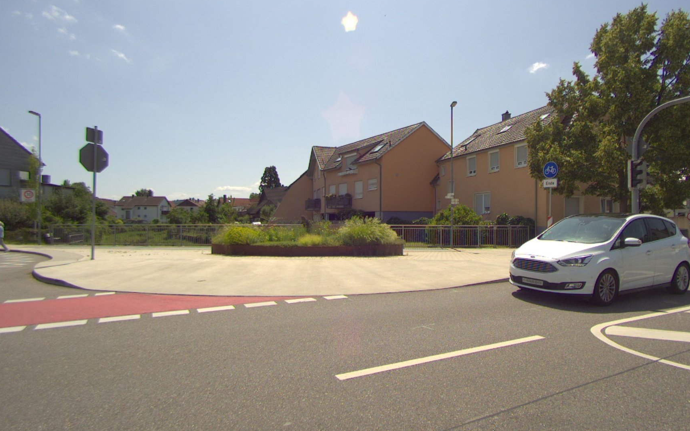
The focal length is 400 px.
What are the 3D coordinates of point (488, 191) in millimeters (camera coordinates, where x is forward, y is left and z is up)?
(28445, -10460, 1707)

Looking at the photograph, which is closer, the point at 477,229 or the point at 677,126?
the point at 677,126

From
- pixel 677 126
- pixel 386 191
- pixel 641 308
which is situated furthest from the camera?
pixel 386 191

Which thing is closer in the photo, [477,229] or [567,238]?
[567,238]

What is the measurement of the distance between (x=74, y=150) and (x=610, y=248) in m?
14.9

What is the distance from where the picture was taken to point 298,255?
1237 cm

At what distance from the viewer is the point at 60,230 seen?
32179 millimetres

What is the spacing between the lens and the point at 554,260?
284 inches

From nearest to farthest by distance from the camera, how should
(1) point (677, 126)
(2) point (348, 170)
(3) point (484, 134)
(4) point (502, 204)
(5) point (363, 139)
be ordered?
(1) point (677, 126), (4) point (502, 204), (3) point (484, 134), (2) point (348, 170), (5) point (363, 139)

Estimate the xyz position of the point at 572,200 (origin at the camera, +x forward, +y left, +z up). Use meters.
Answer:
(24.50, -14.42, 0.94)

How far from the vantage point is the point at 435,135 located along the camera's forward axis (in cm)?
3582

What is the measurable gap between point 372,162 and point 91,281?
94.0 ft

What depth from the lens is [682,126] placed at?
49.2ft

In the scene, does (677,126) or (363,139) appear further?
(363,139)

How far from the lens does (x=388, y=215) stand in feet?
107

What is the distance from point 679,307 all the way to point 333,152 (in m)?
39.9

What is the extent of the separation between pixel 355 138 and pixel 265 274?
36.1 m

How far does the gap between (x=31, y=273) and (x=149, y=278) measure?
12.3 ft

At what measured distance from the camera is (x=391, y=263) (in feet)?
36.5

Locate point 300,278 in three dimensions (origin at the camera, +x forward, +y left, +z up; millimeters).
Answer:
(8992, 982, -1362)

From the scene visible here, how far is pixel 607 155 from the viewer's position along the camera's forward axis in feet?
50.9

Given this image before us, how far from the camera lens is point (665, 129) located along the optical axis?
1519 centimetres

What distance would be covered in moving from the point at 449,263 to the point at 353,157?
2761 centimetres
